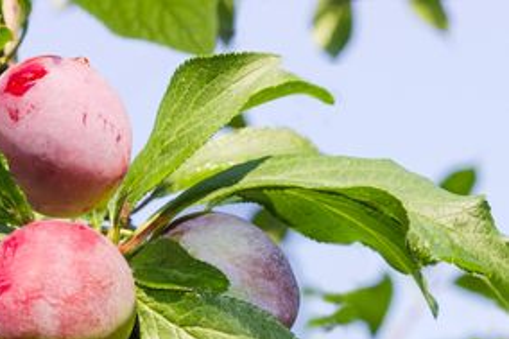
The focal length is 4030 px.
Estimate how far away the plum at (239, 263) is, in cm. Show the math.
Edge pixels: (177, 220), (295, 322)
True span: about 4.3 cm
Span in pixels = sqrt((295 - 177)^2 + (322 - 220)^2) = 156 px
Depth = focal length * true span / span in pixels = 4030 * 4.3 / 156 = 111.1 cm
